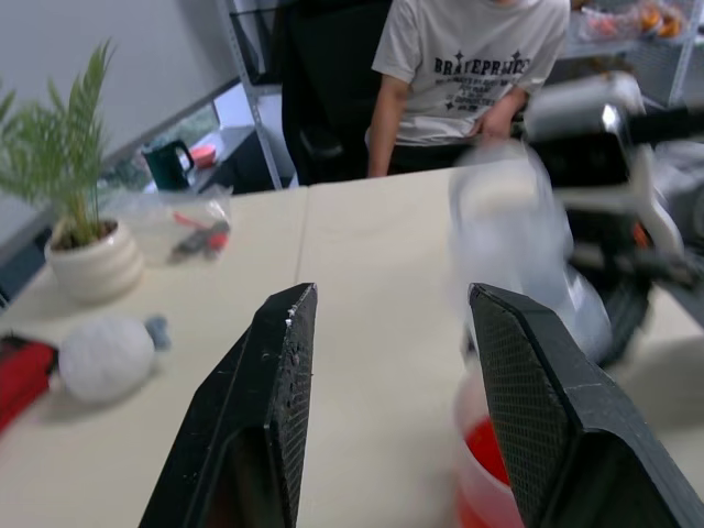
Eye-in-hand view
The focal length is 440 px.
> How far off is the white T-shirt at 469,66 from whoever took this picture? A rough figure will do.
104 centimeters
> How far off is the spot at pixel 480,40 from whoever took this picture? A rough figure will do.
100 centimeters
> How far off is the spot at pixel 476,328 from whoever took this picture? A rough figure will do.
10 centimeters
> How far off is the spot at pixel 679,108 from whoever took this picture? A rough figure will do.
17 centimeters
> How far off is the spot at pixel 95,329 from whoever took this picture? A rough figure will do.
38 centimeters
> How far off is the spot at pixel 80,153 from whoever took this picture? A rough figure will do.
46 centimeters
